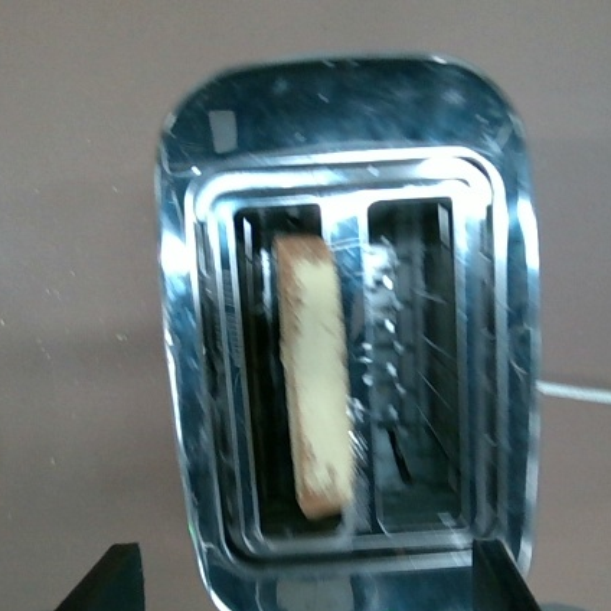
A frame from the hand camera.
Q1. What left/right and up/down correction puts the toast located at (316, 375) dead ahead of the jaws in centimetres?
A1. Right: 0.0 cm, up: 4.4 cm.

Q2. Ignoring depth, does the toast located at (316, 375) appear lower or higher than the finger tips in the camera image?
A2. Higher.

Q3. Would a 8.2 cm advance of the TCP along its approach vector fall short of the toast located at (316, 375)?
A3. No.

